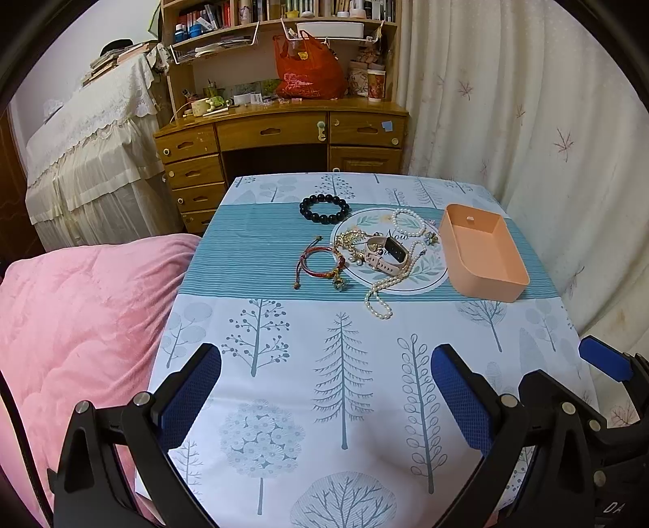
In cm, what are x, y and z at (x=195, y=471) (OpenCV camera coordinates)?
(-13.8, 21.1, 18.0)

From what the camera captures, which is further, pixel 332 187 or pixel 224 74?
pixel 224 74

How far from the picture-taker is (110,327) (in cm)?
42.6

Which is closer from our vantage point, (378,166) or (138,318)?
(138,318)

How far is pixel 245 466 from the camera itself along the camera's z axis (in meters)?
0.19

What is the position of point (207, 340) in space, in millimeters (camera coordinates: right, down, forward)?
(-148, 83, 290)

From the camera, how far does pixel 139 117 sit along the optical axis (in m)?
0.84

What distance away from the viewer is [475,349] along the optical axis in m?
0.27

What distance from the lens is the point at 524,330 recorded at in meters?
0.28

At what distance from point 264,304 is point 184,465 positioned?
235 millimetres

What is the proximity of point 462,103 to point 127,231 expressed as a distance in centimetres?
172.8

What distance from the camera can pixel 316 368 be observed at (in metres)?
0.27

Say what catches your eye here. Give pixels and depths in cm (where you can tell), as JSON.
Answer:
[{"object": "long pearl necklace", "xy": [385, 288]}, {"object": "pink quilt", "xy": [81, 325]}, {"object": "pink watch", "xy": [385, 256]}, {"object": "small pearl bracelet", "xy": [410, 223]}, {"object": "desk", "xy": [345, 406], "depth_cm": 23.9}, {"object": "peach tray", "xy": [483, 260], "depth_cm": 37.8}]

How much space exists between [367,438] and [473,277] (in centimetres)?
24.6

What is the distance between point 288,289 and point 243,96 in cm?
120.3

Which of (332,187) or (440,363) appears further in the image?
(332,187)

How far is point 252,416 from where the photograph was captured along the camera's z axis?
0.758ft

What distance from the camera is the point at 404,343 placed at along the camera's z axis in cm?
28.6
